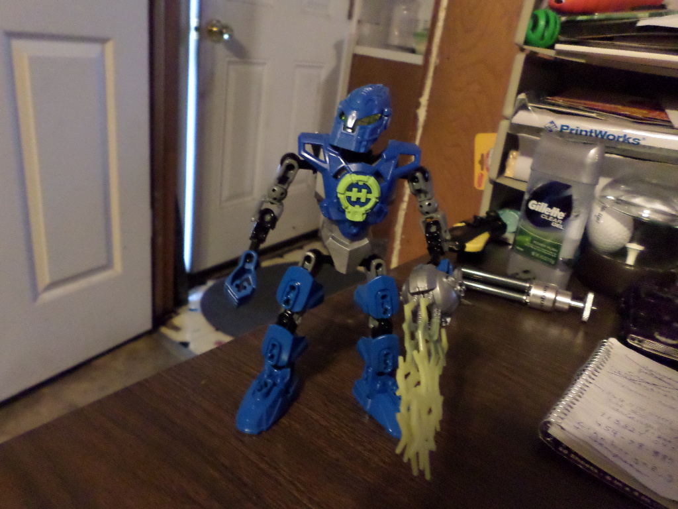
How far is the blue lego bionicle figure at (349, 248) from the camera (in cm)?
24.8
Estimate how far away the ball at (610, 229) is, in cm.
49.0
